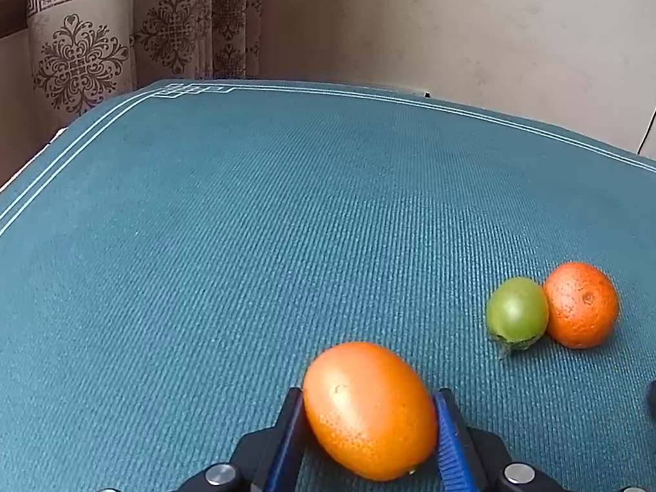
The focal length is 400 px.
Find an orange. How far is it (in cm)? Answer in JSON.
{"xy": [369, 409], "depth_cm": 10.1}
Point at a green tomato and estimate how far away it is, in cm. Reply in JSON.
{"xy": [516, 307], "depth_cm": 15.2}
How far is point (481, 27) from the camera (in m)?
1.037
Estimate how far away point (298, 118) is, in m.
0.298
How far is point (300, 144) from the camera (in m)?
0.263
